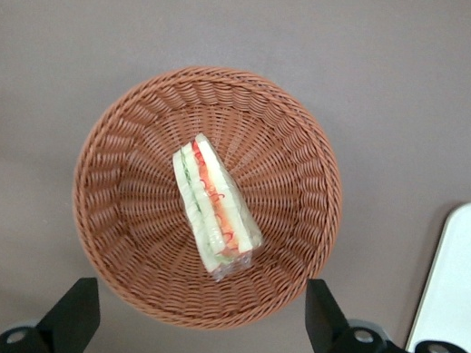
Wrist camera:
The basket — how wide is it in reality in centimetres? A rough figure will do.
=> 29cm
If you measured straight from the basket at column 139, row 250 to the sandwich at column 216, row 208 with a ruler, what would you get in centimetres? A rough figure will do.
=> 15cm
